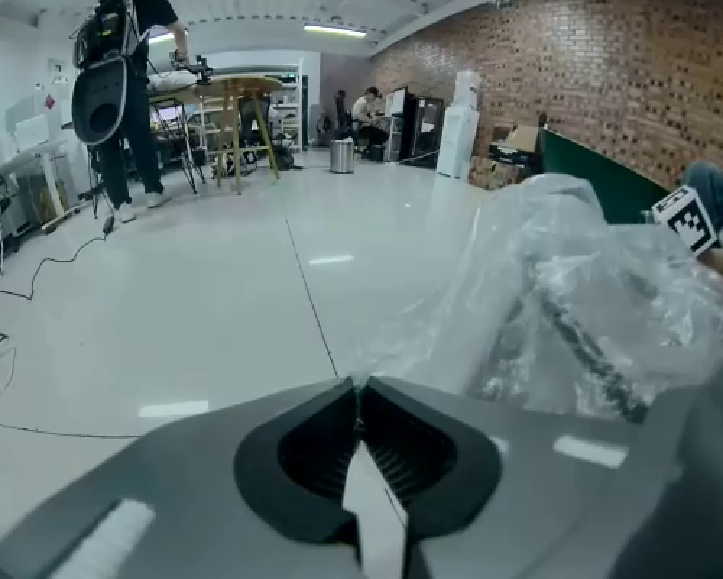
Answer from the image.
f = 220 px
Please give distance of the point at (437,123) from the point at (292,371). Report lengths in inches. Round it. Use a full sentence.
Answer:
As the crow flies, the point at (437,123) to the point at (292,371) is 136 in.
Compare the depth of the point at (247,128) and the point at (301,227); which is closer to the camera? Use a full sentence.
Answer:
Of the point at (301,227) and the point at (247,128), the one nearer the lens is the point at (301,227).
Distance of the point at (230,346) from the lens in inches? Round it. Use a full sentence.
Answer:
The distance from the camera to the point at (230,346) is 14 in.
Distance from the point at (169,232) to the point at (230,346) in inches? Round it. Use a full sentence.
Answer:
The 3D distance between the point at (230,346) and the point at (169,232) comes to 31 in.
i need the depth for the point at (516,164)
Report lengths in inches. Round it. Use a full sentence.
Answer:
The z-distance from the camera to the point at (516,164) is 62 in.
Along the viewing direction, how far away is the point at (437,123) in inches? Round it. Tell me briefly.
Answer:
The point at (437,123) sits 98 in from the camera.
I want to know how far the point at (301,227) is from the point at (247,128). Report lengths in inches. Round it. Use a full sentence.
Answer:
Between the point at (301,227) and the point at (247,128), the distance is 129 in.
